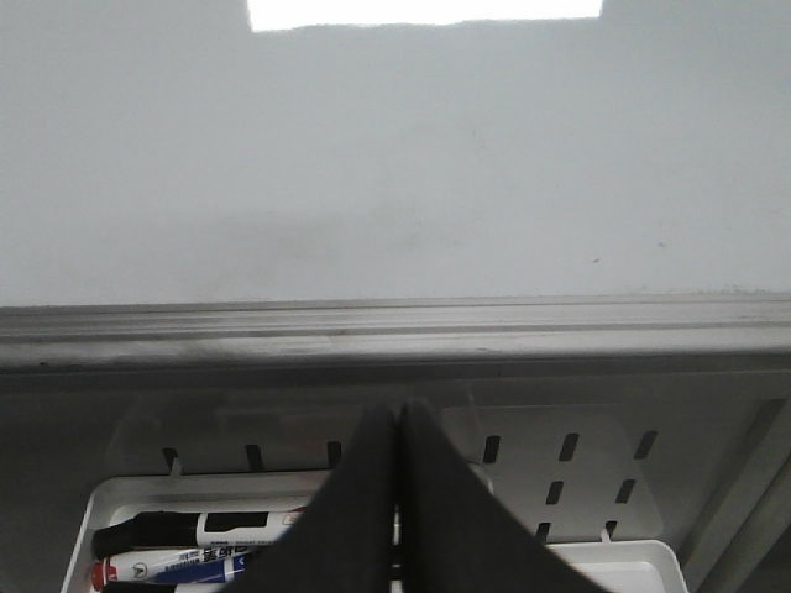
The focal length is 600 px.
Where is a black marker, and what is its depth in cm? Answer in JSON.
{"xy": [199, 530], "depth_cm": 29.3}
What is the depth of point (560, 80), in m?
0.206
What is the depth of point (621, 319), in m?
0.200
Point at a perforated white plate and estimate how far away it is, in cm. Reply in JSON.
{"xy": [595, 463], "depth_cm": 31.7}
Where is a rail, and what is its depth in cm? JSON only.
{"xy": [397, 324], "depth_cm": 19.7}
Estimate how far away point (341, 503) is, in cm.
7.8
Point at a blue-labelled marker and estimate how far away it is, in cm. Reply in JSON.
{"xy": [188, 572], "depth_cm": 28.0}
